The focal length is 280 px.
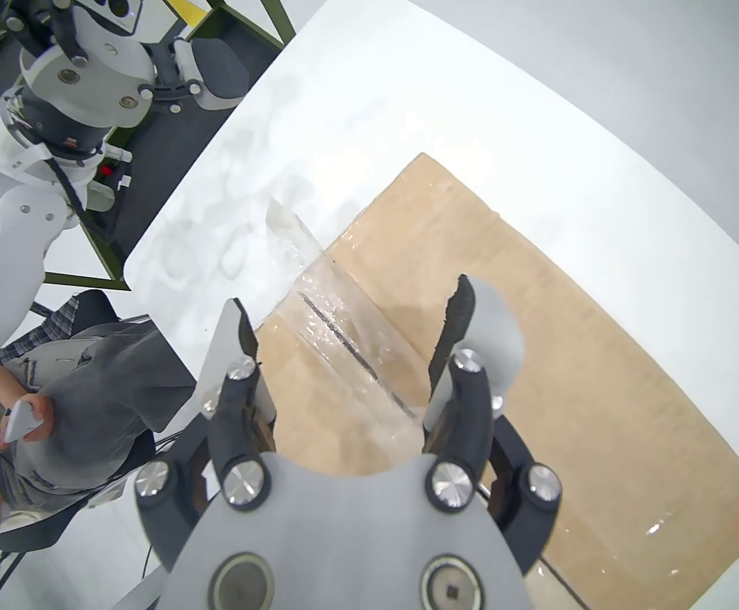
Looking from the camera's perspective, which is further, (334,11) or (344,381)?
(334,11)

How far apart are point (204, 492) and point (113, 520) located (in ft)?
6.005

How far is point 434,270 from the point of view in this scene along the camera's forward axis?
0.168 m

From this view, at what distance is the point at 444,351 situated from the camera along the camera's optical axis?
0.096 m

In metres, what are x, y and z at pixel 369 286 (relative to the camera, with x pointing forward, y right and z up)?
(0.175, 0.006, 0.003)

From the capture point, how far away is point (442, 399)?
0.264ft

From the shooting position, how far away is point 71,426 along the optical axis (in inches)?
17.47

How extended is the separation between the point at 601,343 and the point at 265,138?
0.442m

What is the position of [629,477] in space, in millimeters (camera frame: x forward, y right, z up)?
(135, 153, -105)

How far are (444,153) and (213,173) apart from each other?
332mm

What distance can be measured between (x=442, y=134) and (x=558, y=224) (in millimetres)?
174

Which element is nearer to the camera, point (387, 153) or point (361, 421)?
point (361, 421)

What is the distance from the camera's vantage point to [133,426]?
484mm

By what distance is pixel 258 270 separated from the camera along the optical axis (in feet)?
1.236

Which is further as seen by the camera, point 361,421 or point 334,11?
point 334,11

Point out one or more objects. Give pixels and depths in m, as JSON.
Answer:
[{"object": "cardboard box", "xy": [578, 358], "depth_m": 0.146}, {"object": "white table", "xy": [404, 86], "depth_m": 0.346}]

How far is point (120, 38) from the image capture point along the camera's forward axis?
0.164 m

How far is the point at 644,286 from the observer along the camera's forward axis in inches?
10.47
